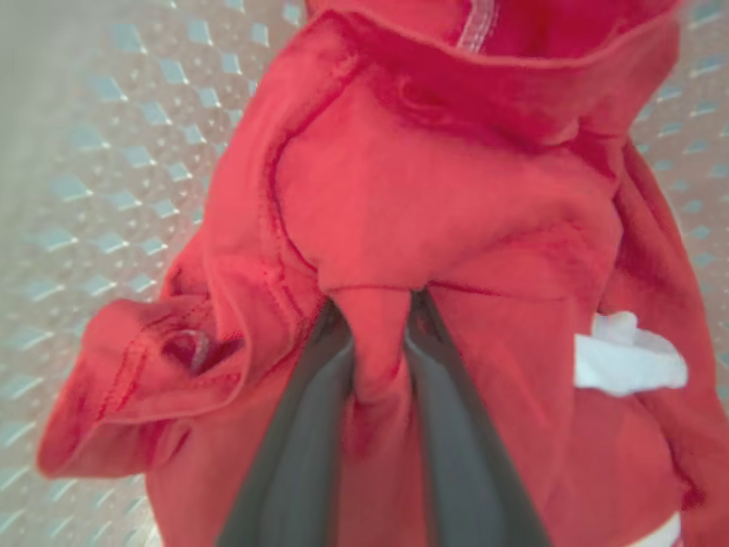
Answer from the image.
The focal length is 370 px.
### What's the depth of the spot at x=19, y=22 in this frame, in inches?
3.0 in

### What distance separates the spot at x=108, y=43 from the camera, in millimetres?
91 mm

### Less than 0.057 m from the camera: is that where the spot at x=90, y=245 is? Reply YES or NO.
NO

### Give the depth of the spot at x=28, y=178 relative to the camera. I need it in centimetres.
9.2 cm

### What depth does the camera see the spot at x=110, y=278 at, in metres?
0.124 m

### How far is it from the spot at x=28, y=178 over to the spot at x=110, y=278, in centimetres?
4.0 cm

